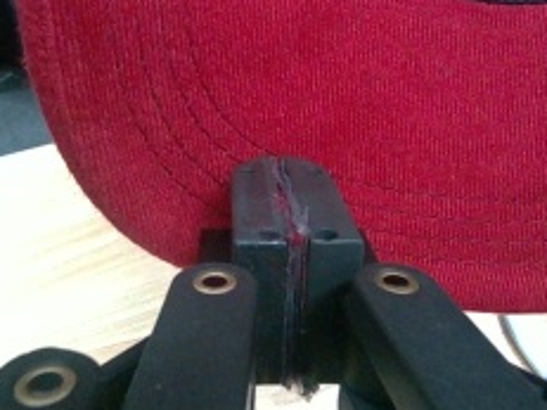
Judging by eye, the red cap @ (389, 100) is 0.132 m from the camera.
The depth of the spot at (275, 8) is 0.113 m.
The segment joining the spot at (157, 231) and the red cap @ (389, 100) has a length of 0.067 m.
Seen from the camera, the spot at (505, 228) lies at a depth of 0.135 m.
